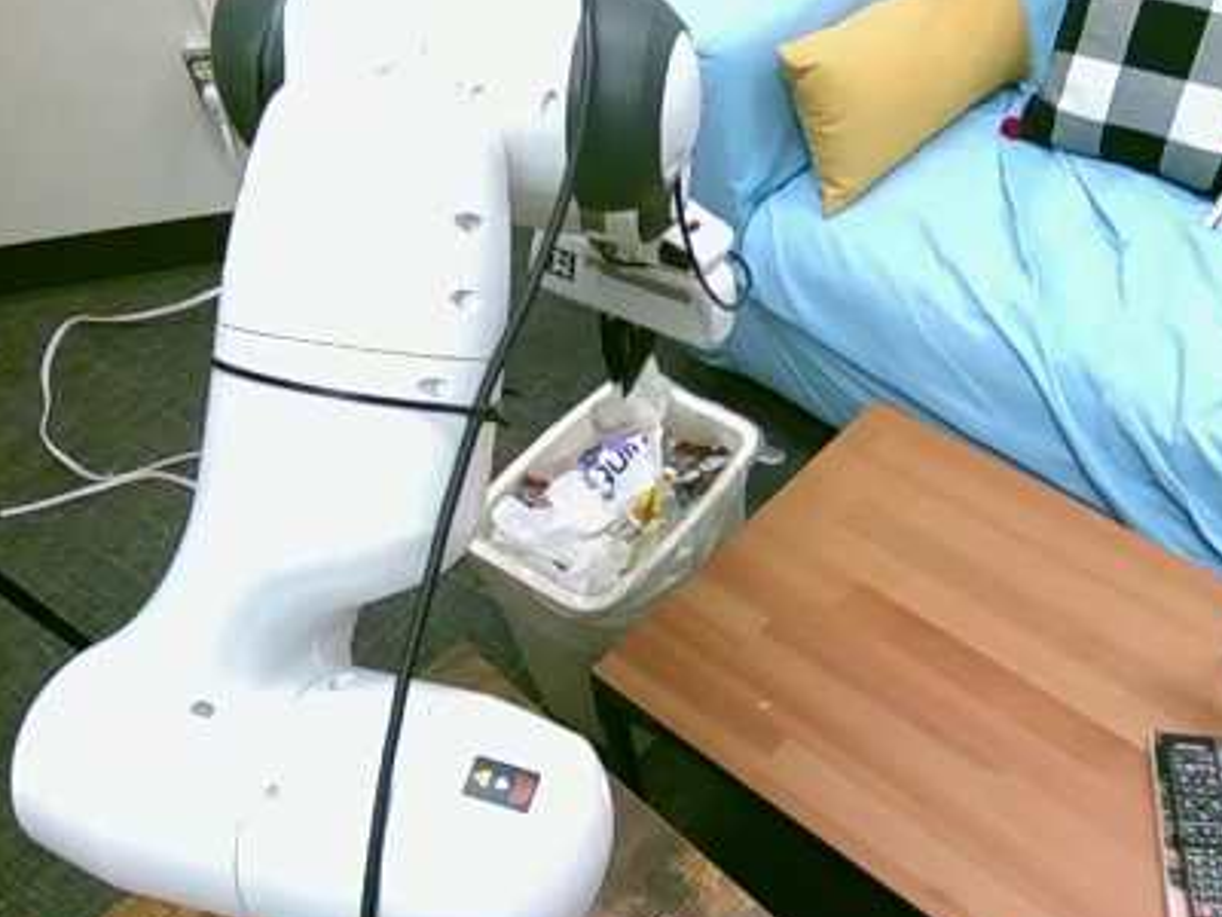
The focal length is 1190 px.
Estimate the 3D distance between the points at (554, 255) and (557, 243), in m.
0.016
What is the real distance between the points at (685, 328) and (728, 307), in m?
0.044
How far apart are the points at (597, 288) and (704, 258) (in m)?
0.128
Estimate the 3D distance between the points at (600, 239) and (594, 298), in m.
0.176
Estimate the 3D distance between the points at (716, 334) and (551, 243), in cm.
17.8
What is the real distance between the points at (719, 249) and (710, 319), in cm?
6.3
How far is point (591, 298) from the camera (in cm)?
112.1
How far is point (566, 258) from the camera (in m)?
1.110
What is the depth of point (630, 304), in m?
1.104
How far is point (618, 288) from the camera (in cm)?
110.1
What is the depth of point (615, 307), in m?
1.114
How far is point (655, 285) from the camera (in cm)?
108.4
